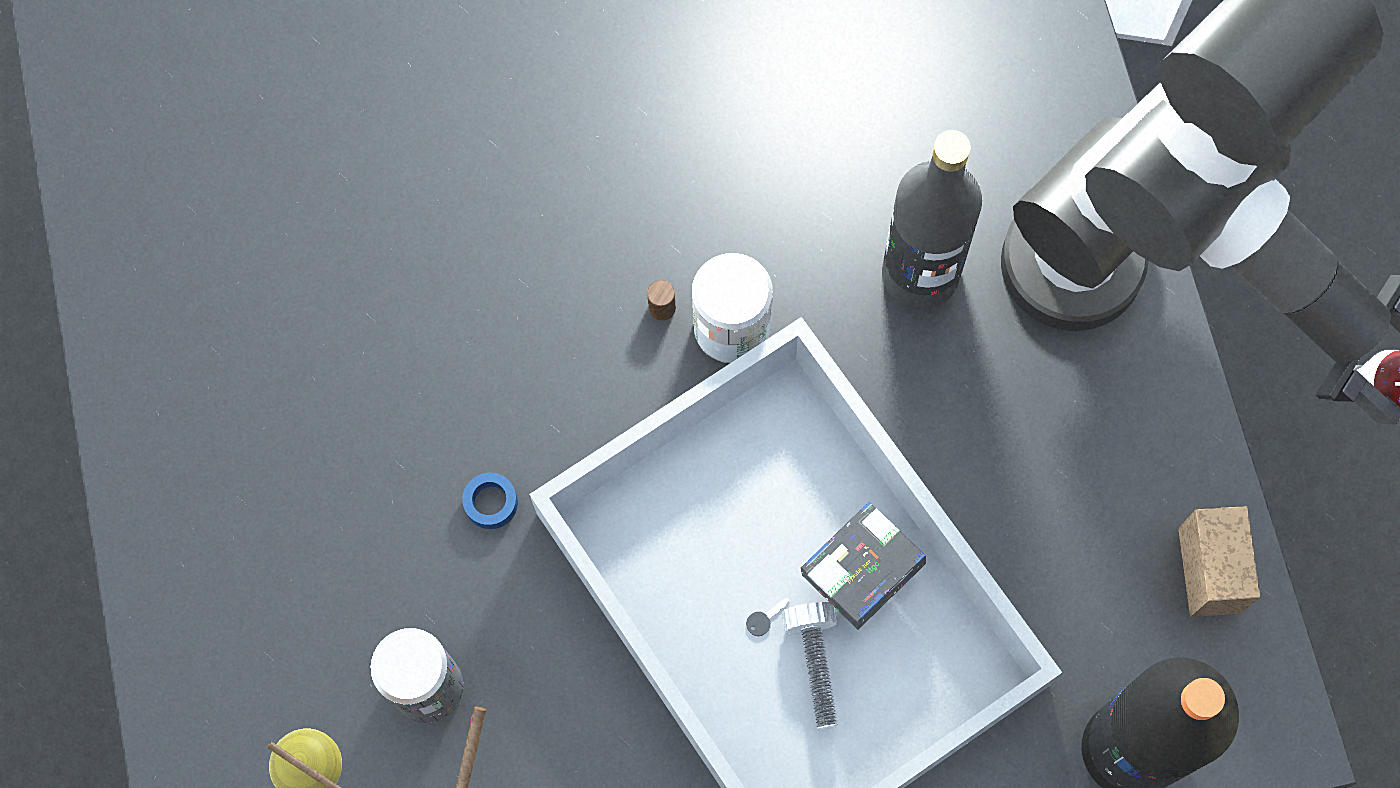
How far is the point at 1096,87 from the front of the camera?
206.7cm

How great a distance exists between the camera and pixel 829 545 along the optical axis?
186.9 cm

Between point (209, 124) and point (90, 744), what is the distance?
109.1 centimetres

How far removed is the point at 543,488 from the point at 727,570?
19.1 centimetres

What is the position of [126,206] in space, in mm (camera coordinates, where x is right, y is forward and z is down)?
(-565, 2046, -185)

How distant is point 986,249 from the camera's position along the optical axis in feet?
6.62

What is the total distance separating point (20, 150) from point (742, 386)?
61.15 inches

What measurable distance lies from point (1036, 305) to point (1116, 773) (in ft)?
1.48

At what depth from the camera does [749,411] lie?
1972mm

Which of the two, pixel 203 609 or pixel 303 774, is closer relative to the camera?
pixel 303 774

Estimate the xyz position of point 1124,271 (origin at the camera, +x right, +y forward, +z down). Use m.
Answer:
(0.403, 1.973, -0.116)

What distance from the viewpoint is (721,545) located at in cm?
193.5

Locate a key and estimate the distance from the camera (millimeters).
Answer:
[763,619], 1910 millimeters

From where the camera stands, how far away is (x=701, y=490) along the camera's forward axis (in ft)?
6.40

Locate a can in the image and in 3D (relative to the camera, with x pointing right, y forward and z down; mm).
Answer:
(417, 675), at (-243, 1784, 242)

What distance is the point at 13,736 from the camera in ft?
9.20

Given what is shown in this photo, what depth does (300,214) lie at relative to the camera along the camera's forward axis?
204.1 cm

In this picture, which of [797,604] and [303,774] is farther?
[797,604]

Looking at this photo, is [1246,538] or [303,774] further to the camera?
[1246,538]
